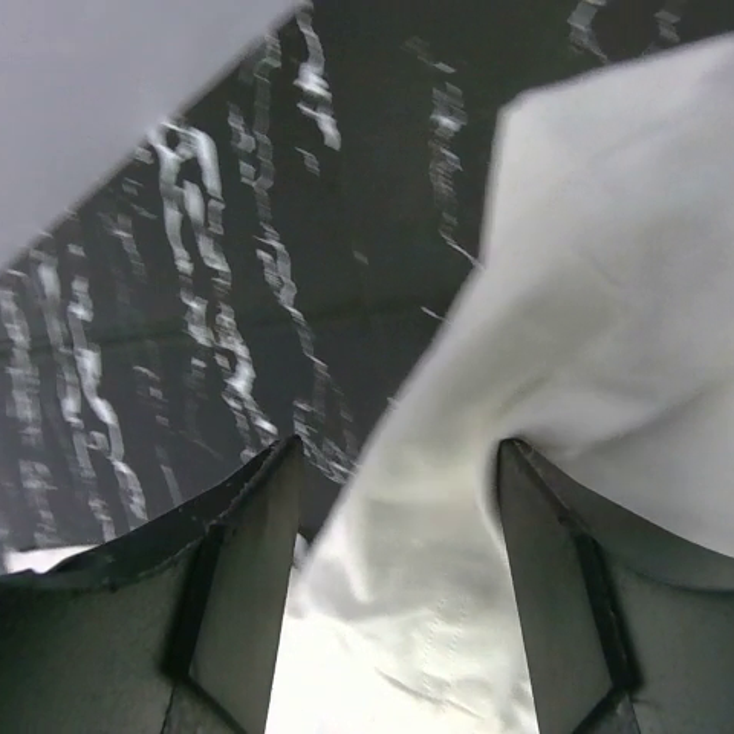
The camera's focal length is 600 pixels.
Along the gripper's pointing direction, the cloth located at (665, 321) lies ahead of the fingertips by 0.008 meters.
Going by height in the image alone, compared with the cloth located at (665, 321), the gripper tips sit lower.
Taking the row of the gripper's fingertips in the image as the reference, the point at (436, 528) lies below it.
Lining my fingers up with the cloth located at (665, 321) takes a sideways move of 0.057 meters to the right.
